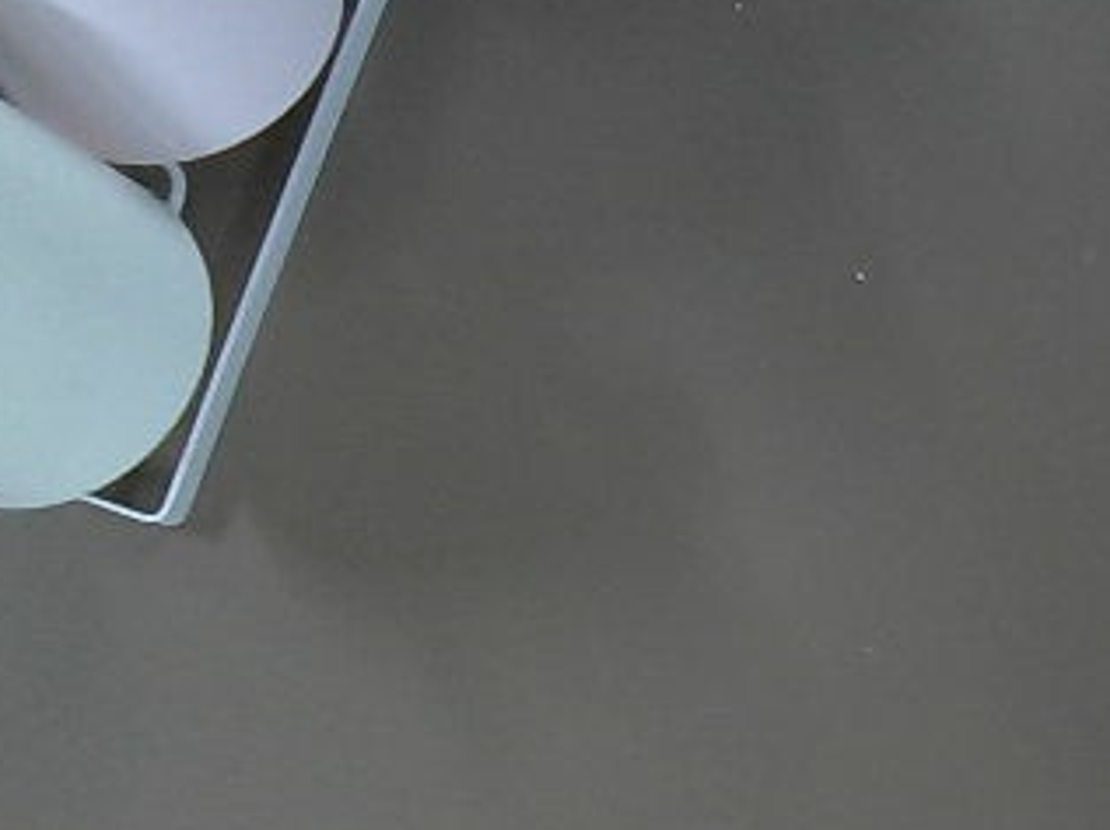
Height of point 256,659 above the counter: 0.0 inches
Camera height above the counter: 16.3 inches
